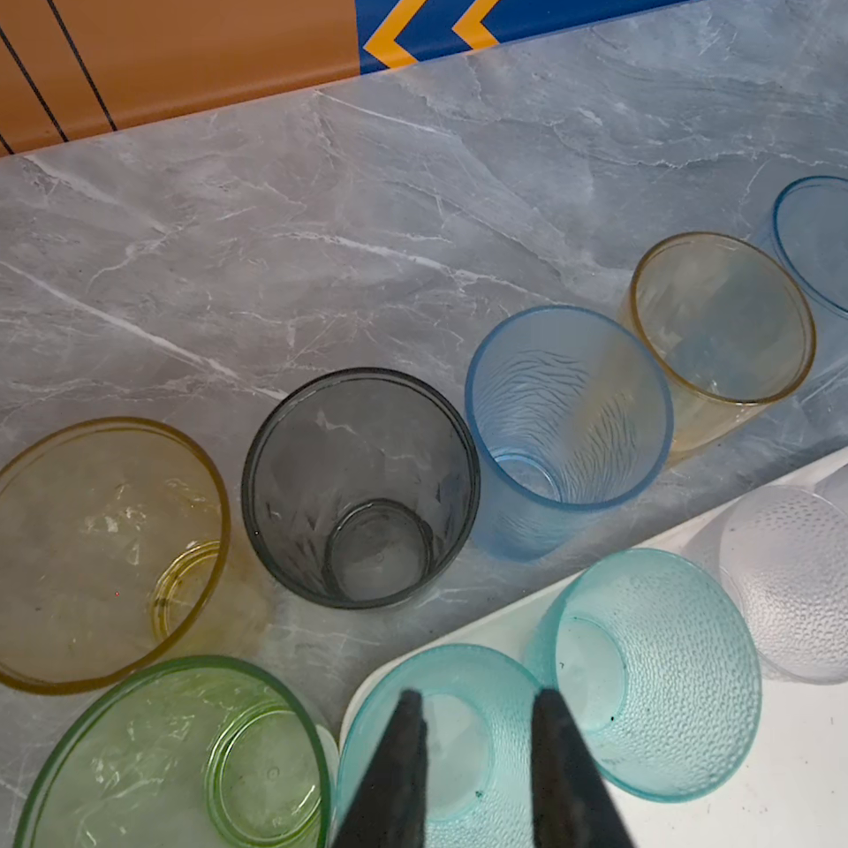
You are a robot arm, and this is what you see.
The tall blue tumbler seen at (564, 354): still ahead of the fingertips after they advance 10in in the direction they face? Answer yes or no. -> no
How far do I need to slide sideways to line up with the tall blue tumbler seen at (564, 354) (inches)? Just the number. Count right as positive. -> 1.5
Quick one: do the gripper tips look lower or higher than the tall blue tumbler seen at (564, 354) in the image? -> lower
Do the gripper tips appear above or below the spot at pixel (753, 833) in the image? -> above
